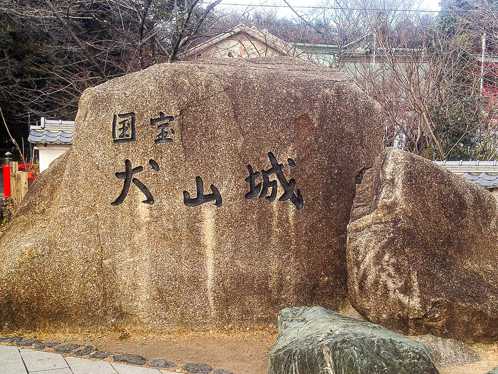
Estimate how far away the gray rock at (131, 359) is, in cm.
440.2
